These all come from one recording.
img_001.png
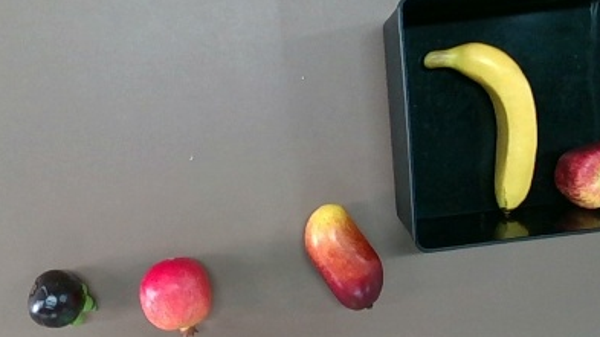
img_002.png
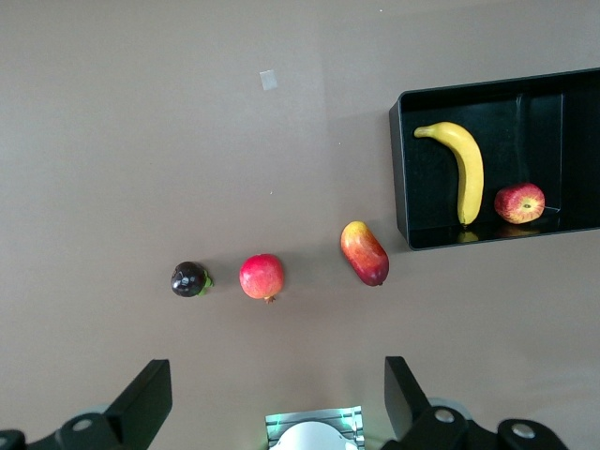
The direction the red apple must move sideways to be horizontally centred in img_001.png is left.
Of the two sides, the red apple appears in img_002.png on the right.
